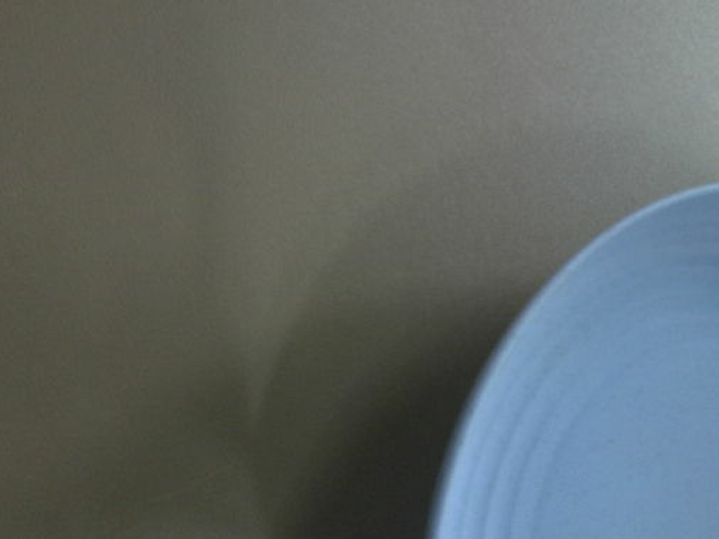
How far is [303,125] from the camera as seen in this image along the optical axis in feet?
0.620

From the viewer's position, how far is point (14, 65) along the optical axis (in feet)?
0.540

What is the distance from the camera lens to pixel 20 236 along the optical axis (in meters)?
0.165

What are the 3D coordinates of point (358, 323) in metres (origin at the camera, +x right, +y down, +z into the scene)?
(0.000, 0.016, 0.195)

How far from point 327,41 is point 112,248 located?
84mm

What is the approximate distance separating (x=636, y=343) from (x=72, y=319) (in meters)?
0.153

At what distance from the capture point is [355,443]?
0.194 metres

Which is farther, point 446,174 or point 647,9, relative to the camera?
point 647,9

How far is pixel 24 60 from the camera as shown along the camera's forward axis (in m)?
0.165

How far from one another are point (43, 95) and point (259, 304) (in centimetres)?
7.6

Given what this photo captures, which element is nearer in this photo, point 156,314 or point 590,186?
point 156,314

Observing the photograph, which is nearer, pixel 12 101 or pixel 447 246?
pixel 12 101

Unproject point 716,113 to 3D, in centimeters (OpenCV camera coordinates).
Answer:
(13.4, -5.8, 24.4)

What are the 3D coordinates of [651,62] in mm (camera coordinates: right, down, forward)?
(104, -74, 233)

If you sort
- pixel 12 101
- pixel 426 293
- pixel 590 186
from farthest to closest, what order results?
pixel 590 186 > pixel 426 293 > pixel 12 101

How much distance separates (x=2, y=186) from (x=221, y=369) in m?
0.071

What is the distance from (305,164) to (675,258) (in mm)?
108

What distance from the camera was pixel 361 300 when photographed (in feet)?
0.640

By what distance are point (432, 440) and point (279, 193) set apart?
88 millimetres

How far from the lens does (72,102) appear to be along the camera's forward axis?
0.169m

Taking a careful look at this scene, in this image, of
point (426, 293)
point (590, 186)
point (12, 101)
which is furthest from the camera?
point (590, 186)

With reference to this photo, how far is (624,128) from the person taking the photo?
22.9 centimetres

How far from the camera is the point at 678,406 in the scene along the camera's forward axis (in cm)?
19.2
